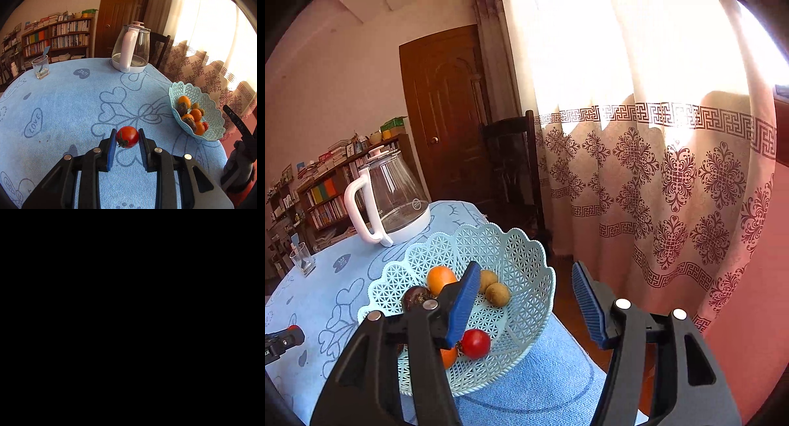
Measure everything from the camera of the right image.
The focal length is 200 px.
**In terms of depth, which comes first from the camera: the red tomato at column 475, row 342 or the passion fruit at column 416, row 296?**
The red tomato

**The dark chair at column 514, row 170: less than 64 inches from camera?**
Yep

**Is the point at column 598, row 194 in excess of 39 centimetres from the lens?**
Yep

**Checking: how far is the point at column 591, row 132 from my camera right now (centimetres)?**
Roughly 69 centimetres

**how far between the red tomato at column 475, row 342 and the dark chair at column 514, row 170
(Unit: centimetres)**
Roughly 114 centimetres

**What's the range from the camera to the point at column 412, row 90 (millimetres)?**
Roughly 1444 millimetres

